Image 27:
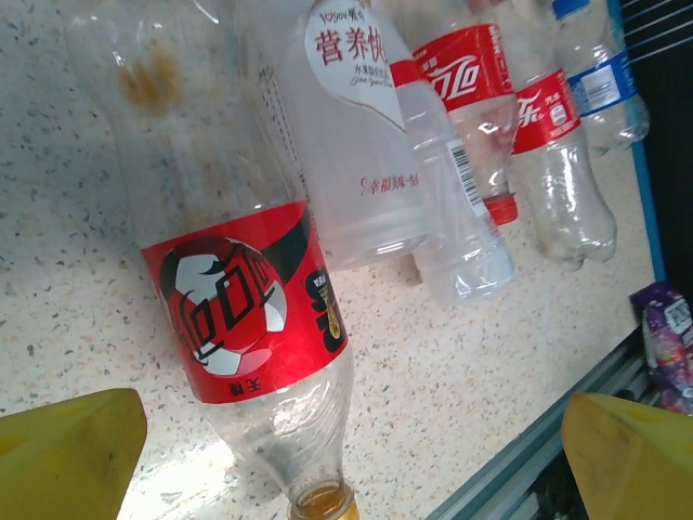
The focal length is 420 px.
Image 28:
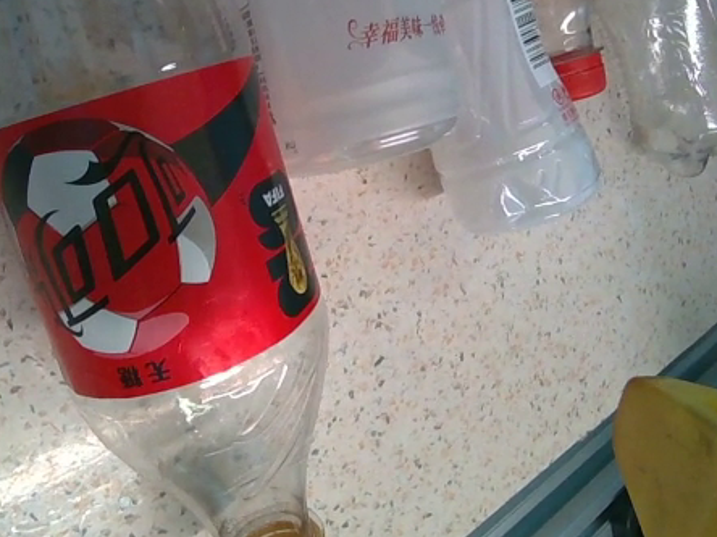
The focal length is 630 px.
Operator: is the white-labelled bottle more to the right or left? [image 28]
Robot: right
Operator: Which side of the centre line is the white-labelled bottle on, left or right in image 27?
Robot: right
